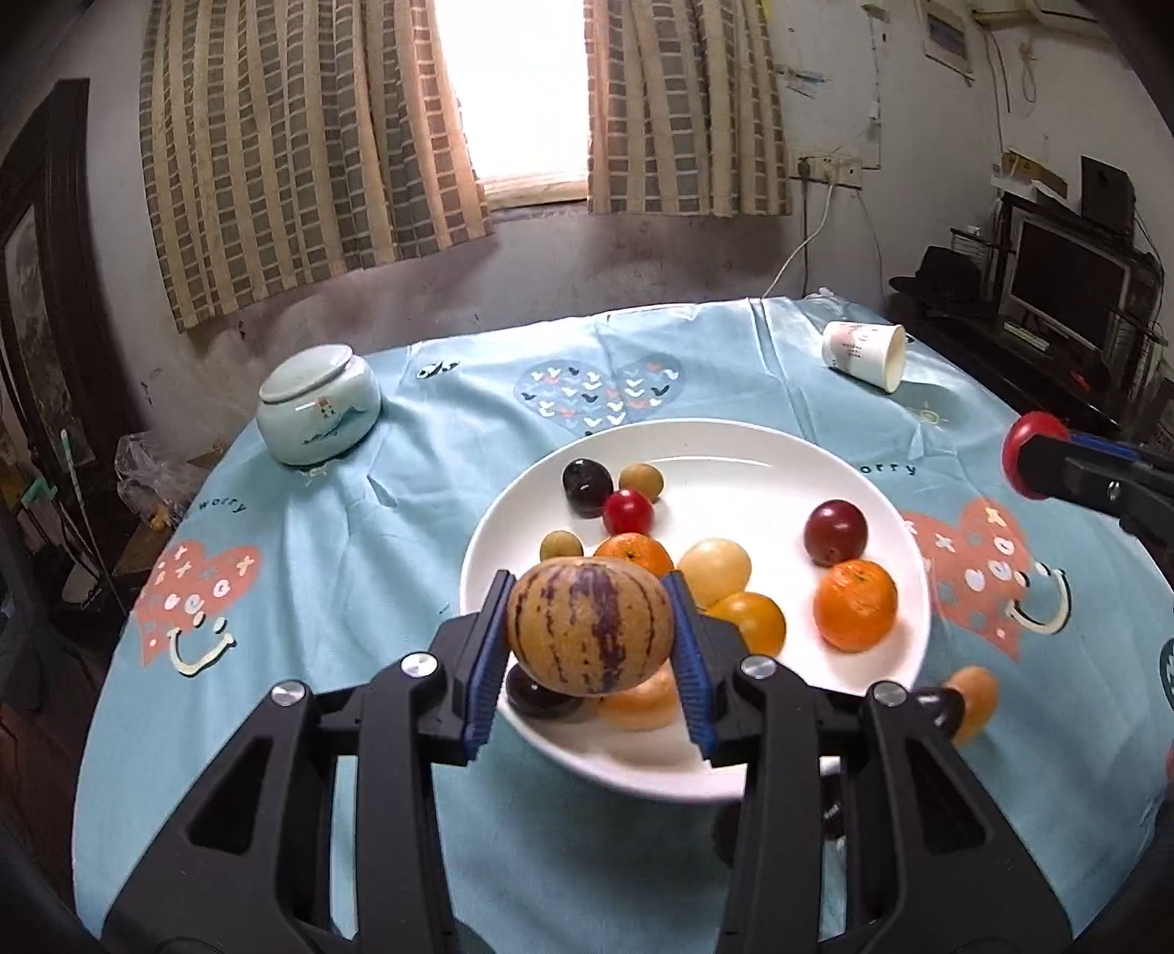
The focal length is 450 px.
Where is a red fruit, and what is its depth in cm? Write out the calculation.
Position in the image: (625, 511)
Edge pixels: (603, 512), (653, 511)
Size in the image = √((653 − 603)² + (512 − 511)²) = 50 px
Physical size ≈ 2.9 cm
Depth = focal length × physical size / size in the image = 450 × 2.9 / 50 = 26.1 cm
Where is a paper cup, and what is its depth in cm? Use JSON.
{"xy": [870, 352], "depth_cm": 37.3}
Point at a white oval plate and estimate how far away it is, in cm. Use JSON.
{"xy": [748, 485], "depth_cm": 29.7}
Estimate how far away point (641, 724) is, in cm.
16.7
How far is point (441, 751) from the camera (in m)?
0.063
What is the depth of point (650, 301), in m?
1.041
